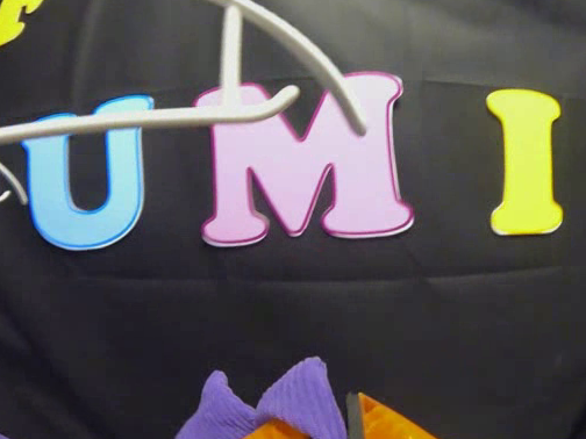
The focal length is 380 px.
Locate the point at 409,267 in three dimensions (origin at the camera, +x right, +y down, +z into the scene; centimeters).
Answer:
(19.3, 9.1, 59.0)

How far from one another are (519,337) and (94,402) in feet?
2.95

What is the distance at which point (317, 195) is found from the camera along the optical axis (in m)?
0.59

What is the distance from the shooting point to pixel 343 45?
1.944 ft

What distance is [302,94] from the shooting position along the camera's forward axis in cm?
59.7

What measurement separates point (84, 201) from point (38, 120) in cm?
24.8

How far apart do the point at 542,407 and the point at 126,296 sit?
3.035 ft

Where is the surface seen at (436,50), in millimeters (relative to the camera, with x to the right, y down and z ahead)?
(252, -353, 577)

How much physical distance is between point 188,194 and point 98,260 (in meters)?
0.23

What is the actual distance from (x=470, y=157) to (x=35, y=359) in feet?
3.28

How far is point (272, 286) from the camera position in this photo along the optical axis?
0.61 m

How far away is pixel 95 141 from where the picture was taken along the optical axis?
61.9 centimetres

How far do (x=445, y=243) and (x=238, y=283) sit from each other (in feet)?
1.17

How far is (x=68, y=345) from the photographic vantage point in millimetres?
632

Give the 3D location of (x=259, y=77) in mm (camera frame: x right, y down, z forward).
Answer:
(-62, -280, 604)

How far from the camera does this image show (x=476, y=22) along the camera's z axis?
0.57 m

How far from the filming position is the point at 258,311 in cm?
61.3

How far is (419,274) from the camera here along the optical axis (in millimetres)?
589
